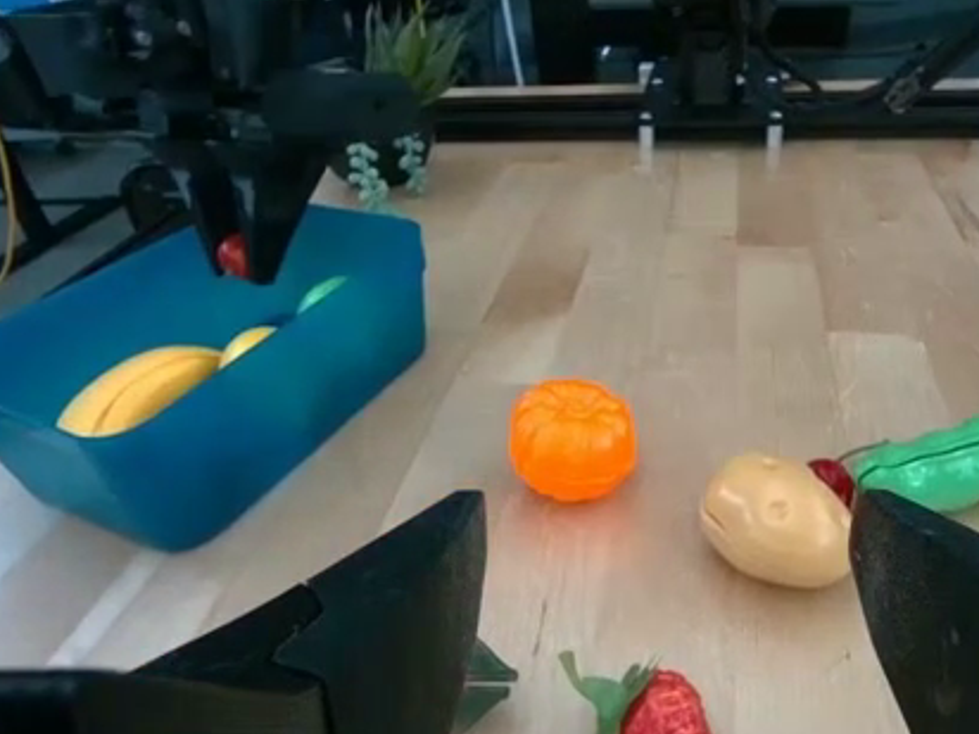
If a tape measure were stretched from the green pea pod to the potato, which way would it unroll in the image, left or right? left
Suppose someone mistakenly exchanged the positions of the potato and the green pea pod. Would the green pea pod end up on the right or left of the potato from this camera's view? left
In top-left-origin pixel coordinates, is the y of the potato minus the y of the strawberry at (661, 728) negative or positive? negative
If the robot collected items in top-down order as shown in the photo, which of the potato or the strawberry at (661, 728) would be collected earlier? the potato
